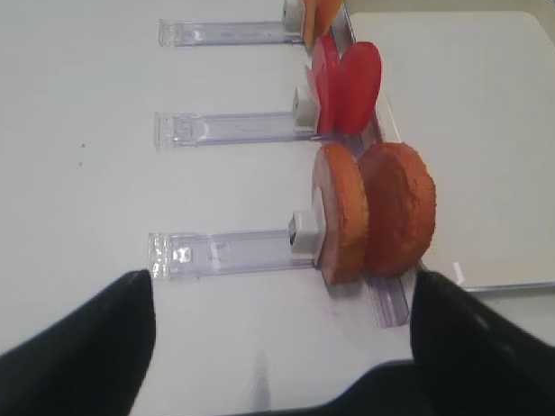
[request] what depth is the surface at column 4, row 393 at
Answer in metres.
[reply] I'd estimate 0.066 metres.
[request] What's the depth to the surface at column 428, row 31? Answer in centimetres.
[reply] Roughly 49.3 centimetres.
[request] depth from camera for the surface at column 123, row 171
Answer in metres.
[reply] Maybe 0.376 metres.
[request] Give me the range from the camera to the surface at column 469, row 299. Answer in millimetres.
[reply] 100 millimetres or so.
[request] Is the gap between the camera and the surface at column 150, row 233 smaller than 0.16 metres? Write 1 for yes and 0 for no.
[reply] 0
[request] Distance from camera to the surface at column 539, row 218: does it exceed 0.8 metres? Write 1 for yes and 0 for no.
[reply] 0
